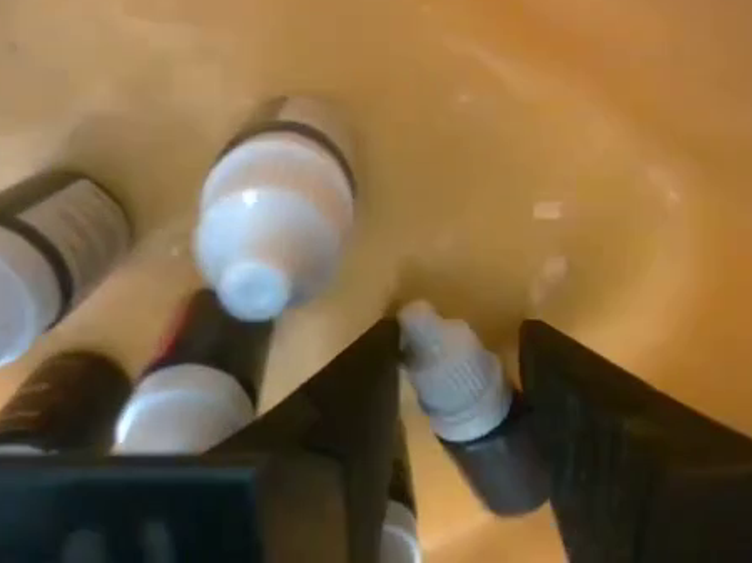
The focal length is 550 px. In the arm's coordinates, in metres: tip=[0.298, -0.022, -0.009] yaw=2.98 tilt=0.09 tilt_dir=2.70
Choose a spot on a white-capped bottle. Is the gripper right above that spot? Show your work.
White-capped bottle: at (458, 386)
Spot straight below the gripper: (467, 353)
Error right in the image ≈ -0.004 m
Error up in the image ≈ 0.003 m
Image right, in the arm's axes = (cos(yaw), sin(yaw)) = (cos(2.98), sin(2.98)) = (-0.987, 0.161)
Image up, in the arm's axes = (-sin(yaw), cos(yaw)) = (-0.161, -0.987)
Move = error right × image right + error up × image up = -0.004 × (-0.987, 0.161) + 0.003 × (-0.161, -0.987) = (0.003, -0.004) m
New position = tip + move = (0.298, -0.022) + (0.003, -0.004) = (0.301, -0.026) m
Distance to move = √(0.003² + (-0.004)²) = 0.005 m
Lined up (within 0.02 m)? 0.005 < 0.02, so yes
